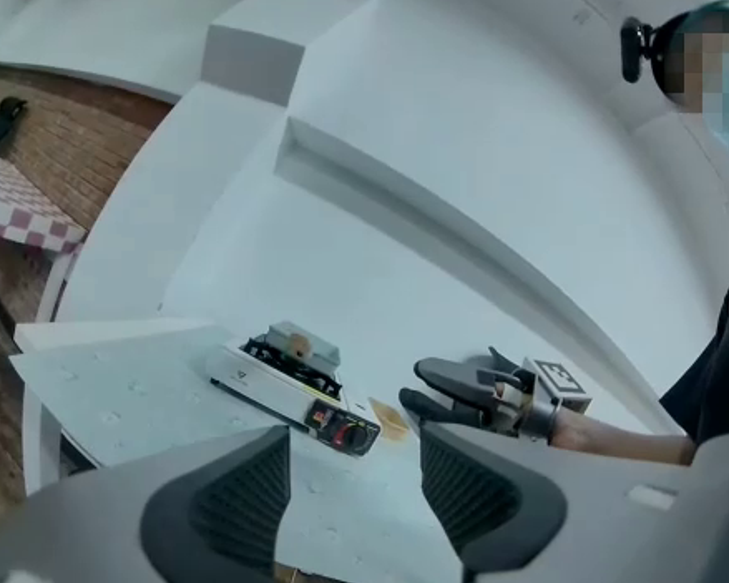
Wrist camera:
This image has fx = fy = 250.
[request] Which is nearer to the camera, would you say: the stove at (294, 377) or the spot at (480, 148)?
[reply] The stove at (294, 377)
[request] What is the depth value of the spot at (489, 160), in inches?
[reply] 33.3 inches
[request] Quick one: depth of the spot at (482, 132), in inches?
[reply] 33.8 inches
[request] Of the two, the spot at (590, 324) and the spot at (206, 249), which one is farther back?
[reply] The spot at (590, 324)
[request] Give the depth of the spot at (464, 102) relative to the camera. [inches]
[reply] 33.9 inches
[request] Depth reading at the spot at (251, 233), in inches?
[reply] 33.5 inches
